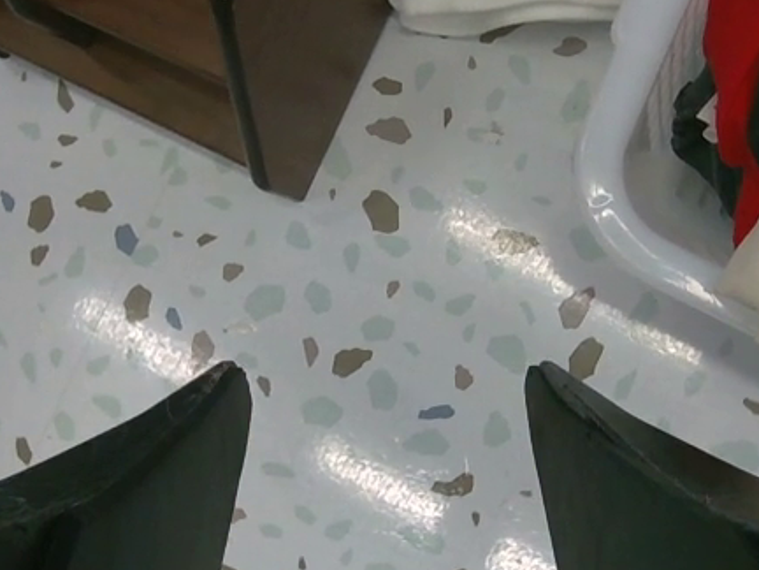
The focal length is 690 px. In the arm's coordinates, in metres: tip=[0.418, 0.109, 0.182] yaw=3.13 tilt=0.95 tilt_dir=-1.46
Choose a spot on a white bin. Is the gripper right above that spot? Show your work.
White bin: at (656, 219)
Where the gripper would land: (450, 352)
Error right in the picture ≈ 0.071 m
Error up in the picture ≈ 0.044 m
Picture right, in the arm's axes = (cos(yaw), sin(yaw)) = (cos(3.13), sin(3.13)) = (-1.000, 0.012)
Picture up, in the arm's axes = (-sin(yaw), cos(yaw)) = (-0.012, -1.000)
Move = error right * picture right + error up * picture up = 0.071 * (-1.000, 0.012) + 0.044 * (-0.012, -1.000) = (-0.072, -0.043) m
Goal = tip + move = (0.418, 0.109) + (-0.072, -0.043) = (0.346, 0.066) m
Length of the move = sqrt((-0.072)^2 + (-0.043)^2) = 0.084 m
Lined up (within 0.02 m)? 0.084 >= 0.02, so no
